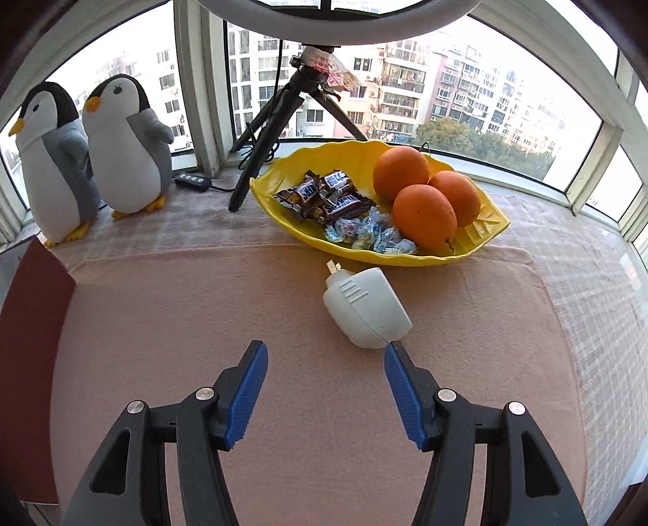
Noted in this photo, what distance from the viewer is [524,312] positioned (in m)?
0.233

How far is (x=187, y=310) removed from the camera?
0.213 m

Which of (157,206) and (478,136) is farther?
(478,136)

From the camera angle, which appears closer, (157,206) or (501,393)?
(501,393)

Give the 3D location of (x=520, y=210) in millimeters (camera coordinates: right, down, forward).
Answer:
(383, -140, 365)

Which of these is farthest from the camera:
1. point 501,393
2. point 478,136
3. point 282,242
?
point 478,136

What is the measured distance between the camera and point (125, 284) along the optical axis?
0.221 metres

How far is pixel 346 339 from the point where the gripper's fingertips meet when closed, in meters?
0.084

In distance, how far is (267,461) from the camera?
14.8 centimetres

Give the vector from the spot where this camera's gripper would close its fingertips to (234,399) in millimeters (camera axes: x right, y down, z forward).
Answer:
(-31, 2, -58)

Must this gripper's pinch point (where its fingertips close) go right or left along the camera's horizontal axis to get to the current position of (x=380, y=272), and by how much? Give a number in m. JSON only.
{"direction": "right", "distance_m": 0.039}

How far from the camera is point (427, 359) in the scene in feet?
0.663

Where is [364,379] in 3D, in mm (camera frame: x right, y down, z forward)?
(32, 80, 191)

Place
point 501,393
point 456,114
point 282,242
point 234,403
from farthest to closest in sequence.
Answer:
point 456,114 > point 282,242 > point 501,393 > point 234,403

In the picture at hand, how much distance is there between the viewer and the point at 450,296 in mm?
241

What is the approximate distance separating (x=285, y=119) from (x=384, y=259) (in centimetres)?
19.1

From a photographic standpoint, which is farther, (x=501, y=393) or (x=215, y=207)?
(x=215, y=207)

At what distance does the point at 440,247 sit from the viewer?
0.233 m

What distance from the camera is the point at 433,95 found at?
30.1 centimetres

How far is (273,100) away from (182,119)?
6.46 inches

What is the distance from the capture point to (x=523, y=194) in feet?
1.351

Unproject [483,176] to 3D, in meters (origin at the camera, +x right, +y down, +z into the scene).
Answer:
(0.314, -0.208, 0.392)

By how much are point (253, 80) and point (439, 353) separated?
16.43 inches

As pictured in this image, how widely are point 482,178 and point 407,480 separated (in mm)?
507

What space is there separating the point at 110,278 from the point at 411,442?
36.3 centimetres

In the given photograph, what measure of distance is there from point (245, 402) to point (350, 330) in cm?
11.2

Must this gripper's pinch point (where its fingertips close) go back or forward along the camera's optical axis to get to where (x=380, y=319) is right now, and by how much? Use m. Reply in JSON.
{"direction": "forward", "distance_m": 0.038}
